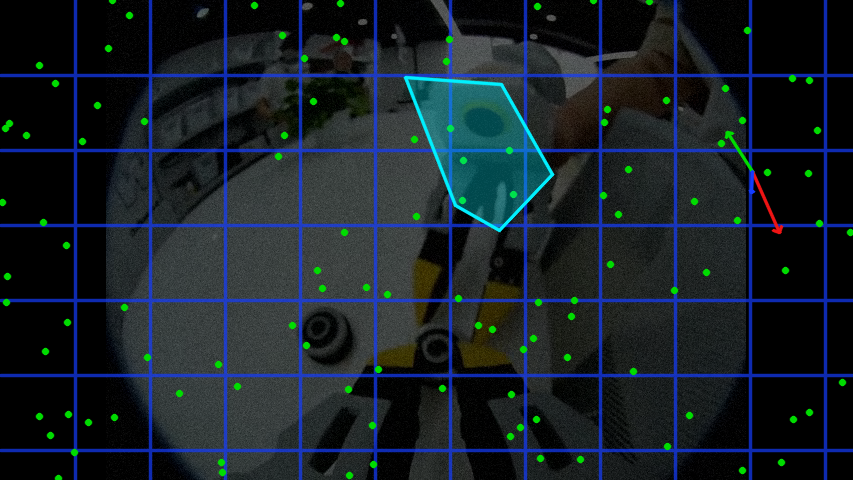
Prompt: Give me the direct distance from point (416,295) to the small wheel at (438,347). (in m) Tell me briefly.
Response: approx 0.039 meters

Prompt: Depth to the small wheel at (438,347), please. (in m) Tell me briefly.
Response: Approximately 0.126 meters.

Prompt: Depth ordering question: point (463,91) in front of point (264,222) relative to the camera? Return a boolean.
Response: True

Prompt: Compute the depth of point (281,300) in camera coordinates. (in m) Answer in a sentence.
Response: It's roughly 0.171 meters from the lens.

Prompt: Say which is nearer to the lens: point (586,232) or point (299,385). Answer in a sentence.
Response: That's point (299,385).

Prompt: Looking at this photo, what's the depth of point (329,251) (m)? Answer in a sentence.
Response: Point (329,251) sits about 0.223 meters away.

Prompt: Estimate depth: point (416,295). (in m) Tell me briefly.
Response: Close to 0.143 meters.

